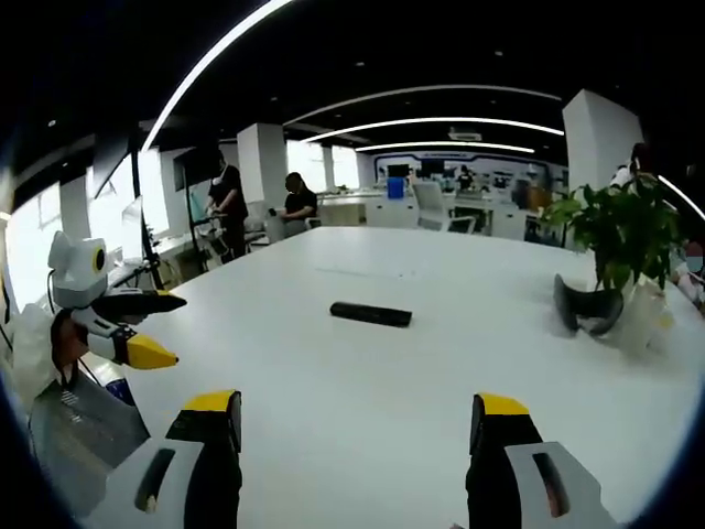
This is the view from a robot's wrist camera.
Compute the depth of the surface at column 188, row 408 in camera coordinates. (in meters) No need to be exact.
0.07 m.
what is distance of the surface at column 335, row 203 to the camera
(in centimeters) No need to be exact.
Its depth is about 315 cm.
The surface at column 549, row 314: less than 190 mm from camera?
No.
